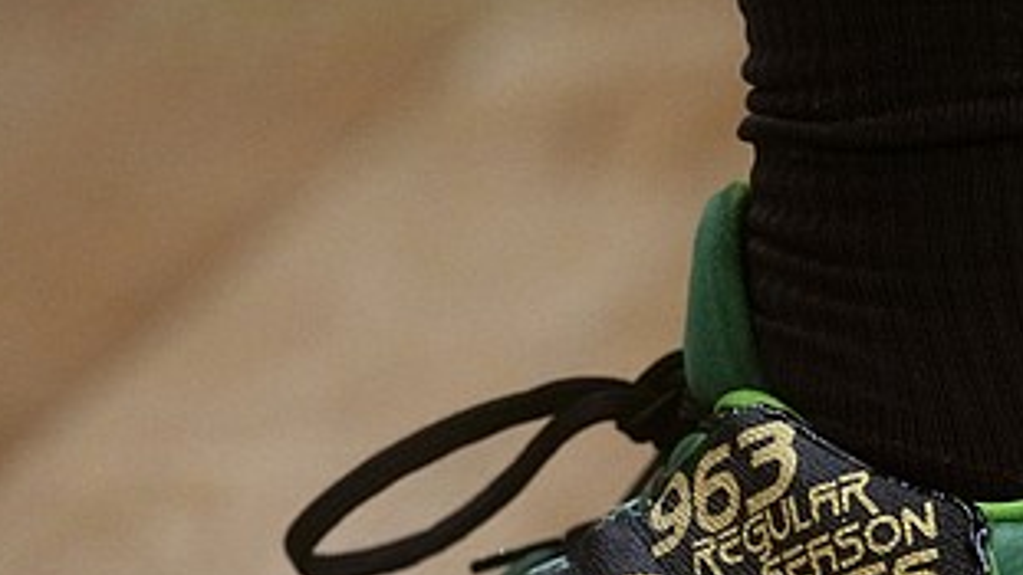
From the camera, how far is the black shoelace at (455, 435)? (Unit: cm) approx. 129 cm
